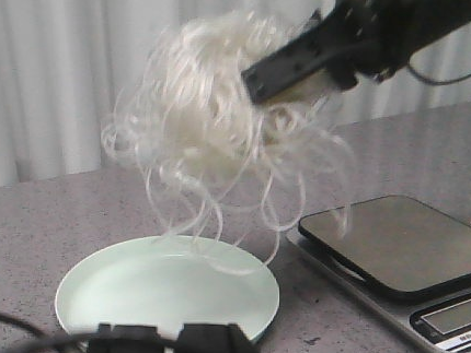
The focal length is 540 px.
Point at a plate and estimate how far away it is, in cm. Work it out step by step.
Pixel: (161, 282)
Opposite edges: (61, 284), (279, 290)
Span in pixels = sqrt((279 - 61)^2 + (290 - 284)^2) = 218 px
Real span ≈ 18.4 cm
Depth = focal length * real span / span in pixels = 540 * 18.4 / 218 = 45.6 cm
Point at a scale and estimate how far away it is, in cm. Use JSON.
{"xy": [440, 280], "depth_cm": 41.5}
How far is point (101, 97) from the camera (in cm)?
74.6
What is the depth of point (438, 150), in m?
0.766
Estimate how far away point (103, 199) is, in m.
0.666
